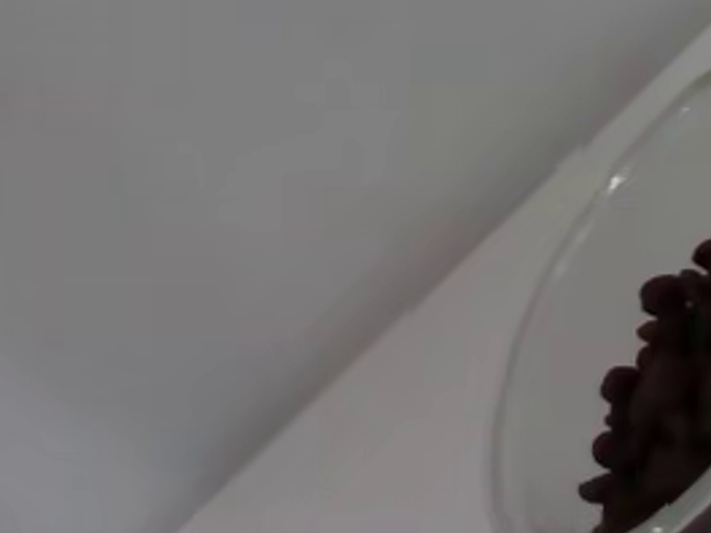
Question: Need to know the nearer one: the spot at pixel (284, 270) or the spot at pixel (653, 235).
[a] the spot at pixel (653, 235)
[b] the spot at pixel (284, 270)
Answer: [a]

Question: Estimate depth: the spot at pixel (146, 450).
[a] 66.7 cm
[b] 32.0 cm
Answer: [a]

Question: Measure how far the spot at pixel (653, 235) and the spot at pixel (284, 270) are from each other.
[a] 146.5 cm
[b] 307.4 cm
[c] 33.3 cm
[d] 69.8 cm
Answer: [c]

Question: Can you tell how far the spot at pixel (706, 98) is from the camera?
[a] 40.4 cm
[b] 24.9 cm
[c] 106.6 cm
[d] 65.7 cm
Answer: [b]

